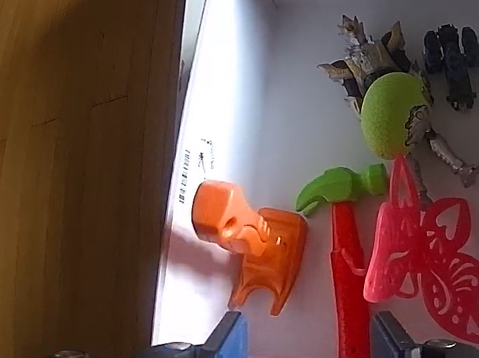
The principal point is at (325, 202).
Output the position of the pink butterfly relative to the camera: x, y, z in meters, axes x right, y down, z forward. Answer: 0.069, 0.024, 0.333
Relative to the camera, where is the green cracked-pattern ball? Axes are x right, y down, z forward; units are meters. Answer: 0.056, -0.062, 0.331
